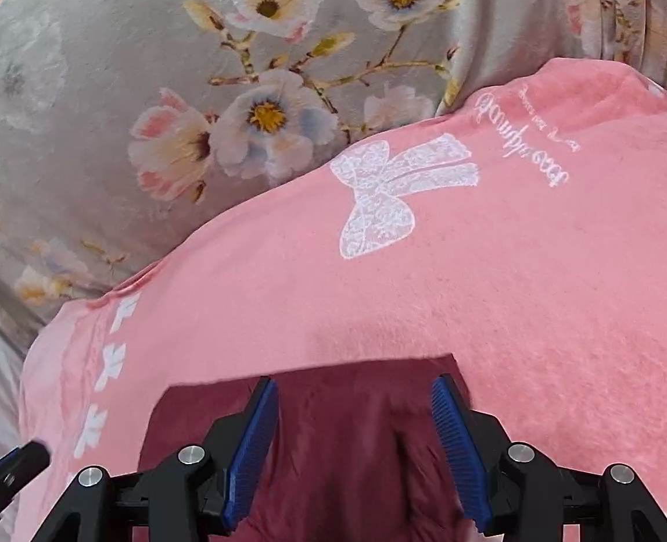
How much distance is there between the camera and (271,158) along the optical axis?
0.64 metres

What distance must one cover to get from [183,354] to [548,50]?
2.641ft

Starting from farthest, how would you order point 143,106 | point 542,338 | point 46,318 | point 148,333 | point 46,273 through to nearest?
1. point 46,318
2. point 46,273
3. point 148,333
4. point 143,106
5. point 542,338

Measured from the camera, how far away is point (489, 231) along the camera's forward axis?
0.37 metres

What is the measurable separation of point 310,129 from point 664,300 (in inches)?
23.04

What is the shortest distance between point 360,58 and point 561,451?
1.938ft

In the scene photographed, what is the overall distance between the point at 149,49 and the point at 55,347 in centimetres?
69.8

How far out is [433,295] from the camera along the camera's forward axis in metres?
0.35

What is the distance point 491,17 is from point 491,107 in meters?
0.17

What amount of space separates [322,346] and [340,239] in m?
0.17

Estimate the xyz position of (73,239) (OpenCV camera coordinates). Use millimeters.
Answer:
(-575, -78, 644)

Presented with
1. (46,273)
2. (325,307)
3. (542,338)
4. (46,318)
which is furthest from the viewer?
(46,318)

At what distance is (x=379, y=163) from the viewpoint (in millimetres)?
580

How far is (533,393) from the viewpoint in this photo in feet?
0.73

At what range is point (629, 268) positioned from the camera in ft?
0.79

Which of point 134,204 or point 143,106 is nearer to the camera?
point 143,106

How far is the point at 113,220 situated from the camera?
25.03 inches

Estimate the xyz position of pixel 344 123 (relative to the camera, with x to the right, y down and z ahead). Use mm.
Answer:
(17, -267, 618)

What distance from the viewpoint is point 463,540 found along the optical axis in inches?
6.80

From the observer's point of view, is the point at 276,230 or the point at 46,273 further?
the point at 46,273

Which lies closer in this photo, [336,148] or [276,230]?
[276,230]

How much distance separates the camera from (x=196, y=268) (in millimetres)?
627

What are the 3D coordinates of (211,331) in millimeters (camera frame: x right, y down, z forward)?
(-180, 87, 505)
